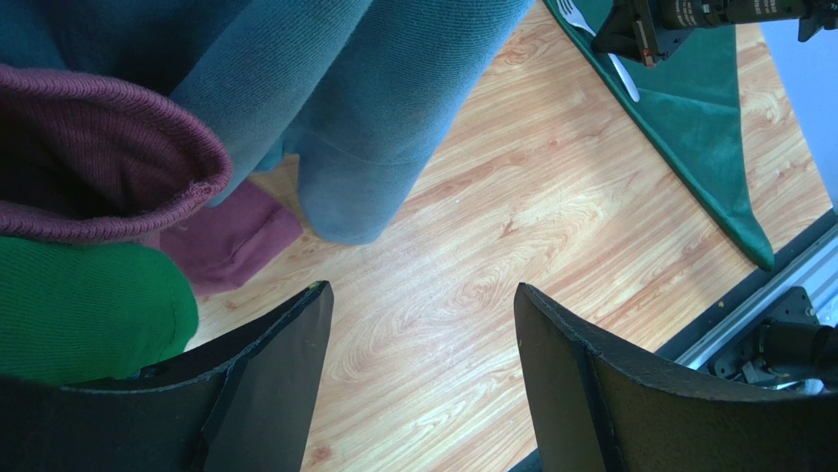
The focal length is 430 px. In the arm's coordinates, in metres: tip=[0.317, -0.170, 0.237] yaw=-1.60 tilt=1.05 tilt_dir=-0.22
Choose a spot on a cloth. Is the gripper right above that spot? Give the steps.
Cloth: at (231, 238)
Spot straight below the gripper: (339, 297)
Error right in the picture ≈ -0.087 m
Error up in the picture ≈ 0.044 m
Picture right, in the arm's axes = (cos(yaw), sin(yaw)) = (cos(-1.60), sin(-1.60)) = (-0.029, -1.000)
Picture up, in the arm's axes = (-sin(yaw), cos(yaw)) = (1.000, -0.029)
Move = error right · picture right + error up · picture up = -0.087 · (-0.029, -1.000) + 0.044 · (1.000, -0.029) = (0.047, 0.086) m
Target = tip + move = (0.317, -0.170) + (0.047, 0.086) = (0.364, -0.084) m
Length of the move = √(0.047² + 0.086²) = 0.098 m
Lined up (within 0.02 m)? 0.098 ≥ 0.02, so no
